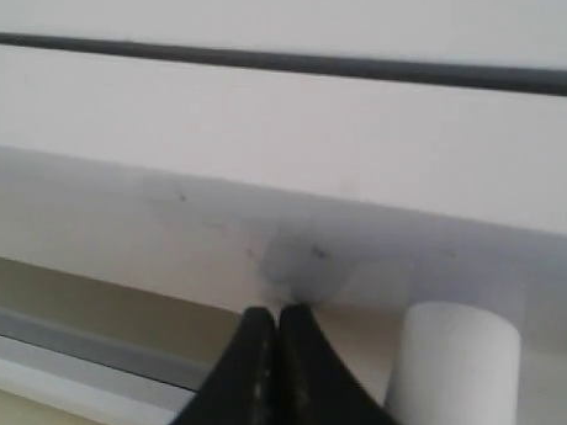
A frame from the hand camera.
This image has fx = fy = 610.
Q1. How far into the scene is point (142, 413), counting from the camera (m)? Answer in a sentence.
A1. Seen from the camera, point (142, 413) lies at a depth of 0.278 metres.

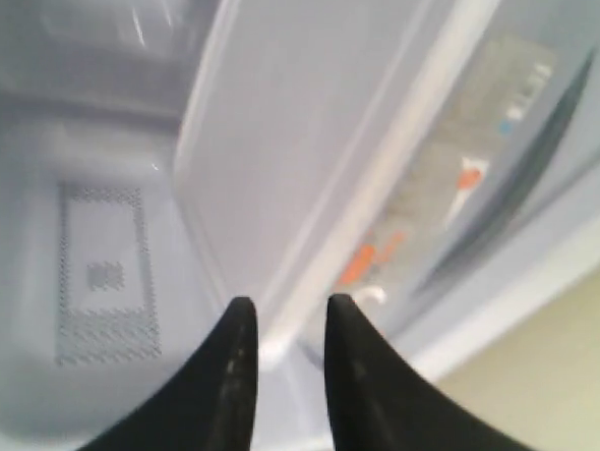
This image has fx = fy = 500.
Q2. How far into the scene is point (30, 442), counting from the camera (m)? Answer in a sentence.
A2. Seen from the camera, point (30, 442) lies at a depth of 0.212 metres.

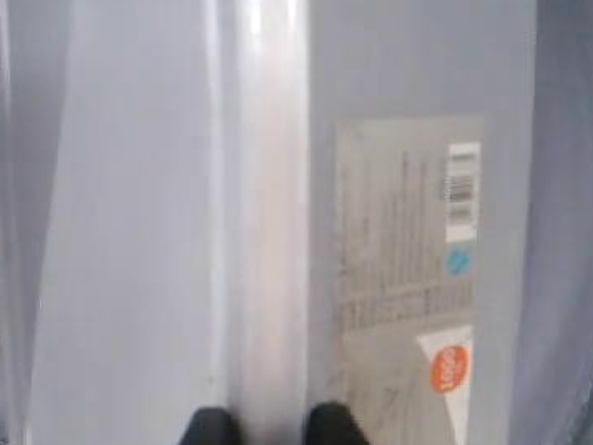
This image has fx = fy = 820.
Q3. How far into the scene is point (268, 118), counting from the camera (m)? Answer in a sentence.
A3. Seen from the camera, point (268, 118) lies at a depth of 0.102 metres.

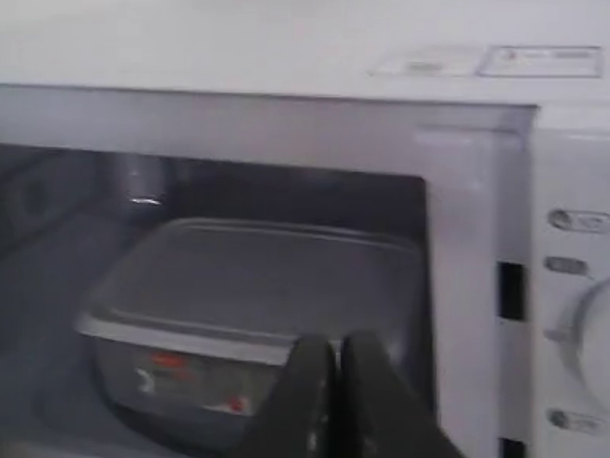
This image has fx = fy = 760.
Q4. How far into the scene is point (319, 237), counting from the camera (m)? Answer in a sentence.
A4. Seen from the camera, point (319, 237) lies at a depth of 0.500 metres.

